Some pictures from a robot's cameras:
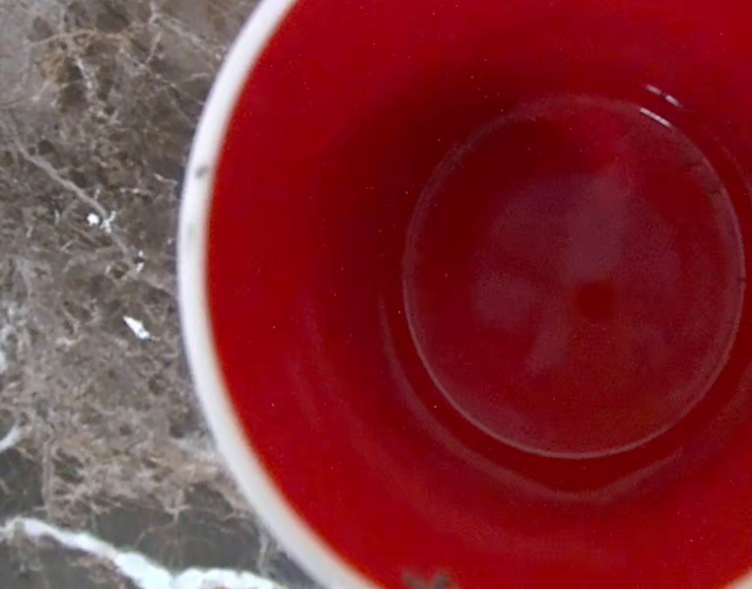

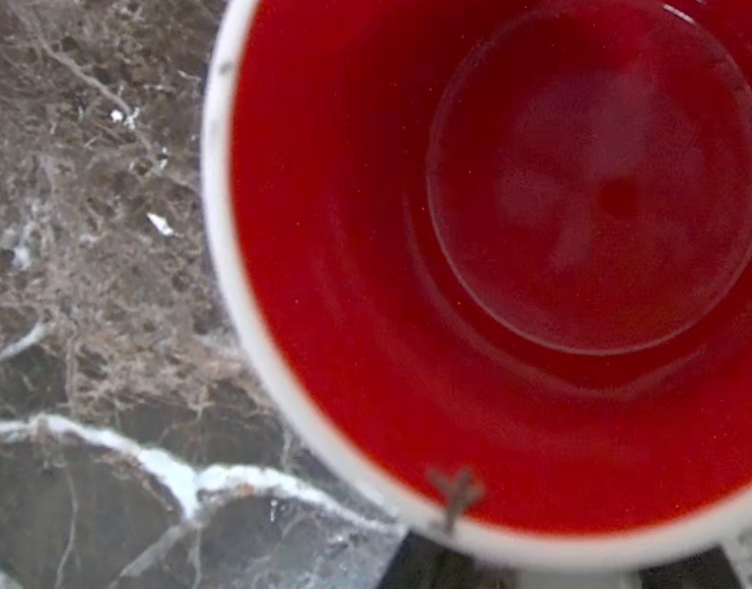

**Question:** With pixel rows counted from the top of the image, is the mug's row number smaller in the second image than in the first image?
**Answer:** Yes.

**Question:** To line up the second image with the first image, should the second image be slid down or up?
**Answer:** Down.

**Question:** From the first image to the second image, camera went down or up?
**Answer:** Down.

